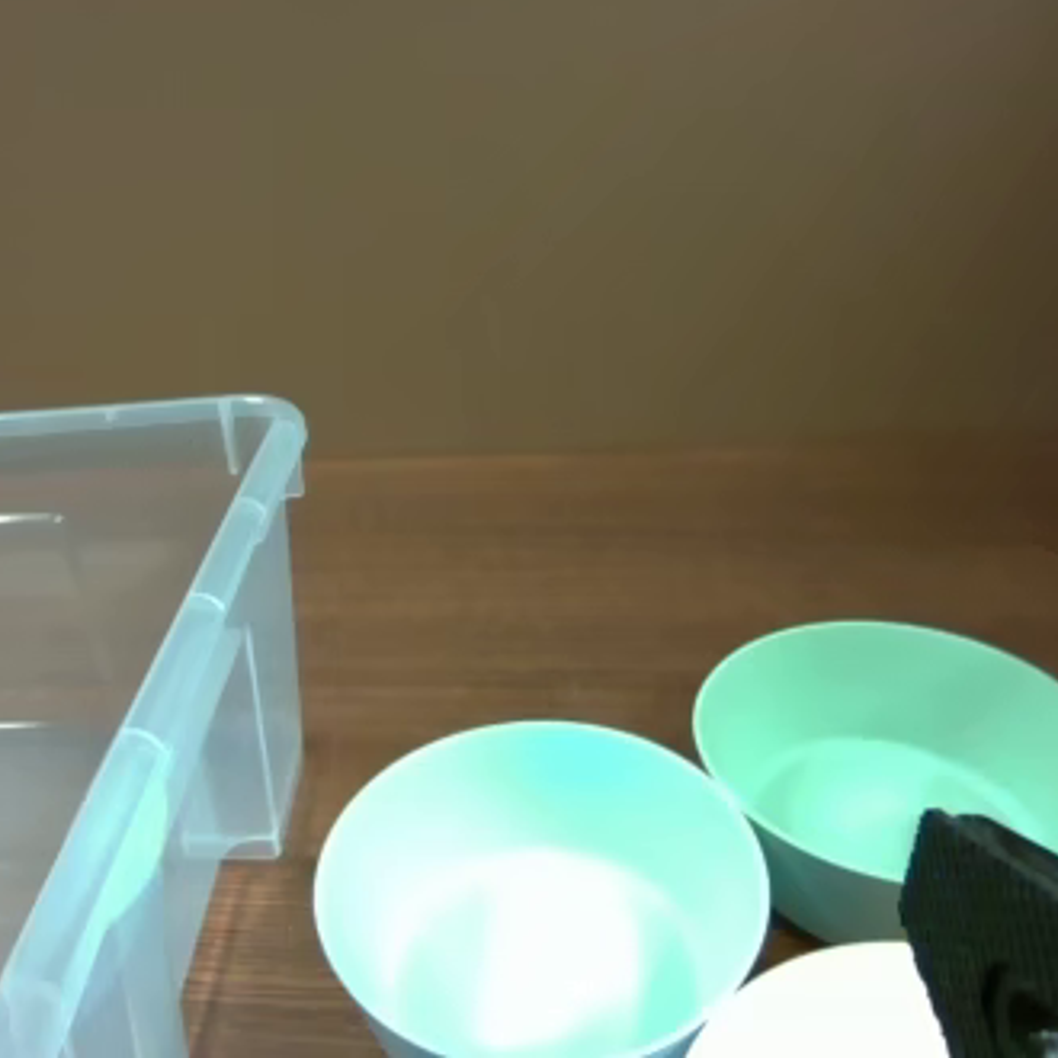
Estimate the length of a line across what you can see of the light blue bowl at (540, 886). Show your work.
True size ≈ 11.8 cm
Opposite edges: (315, 889), (767, 889)
Size in the image = 767 − 315 = 452 px
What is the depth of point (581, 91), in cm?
54.2
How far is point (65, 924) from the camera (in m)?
0.170
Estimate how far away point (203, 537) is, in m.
0.375
